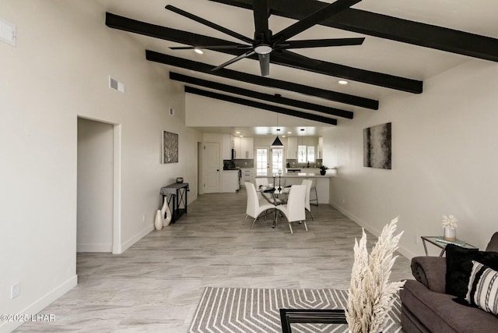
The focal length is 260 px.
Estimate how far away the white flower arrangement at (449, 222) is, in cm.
264.6
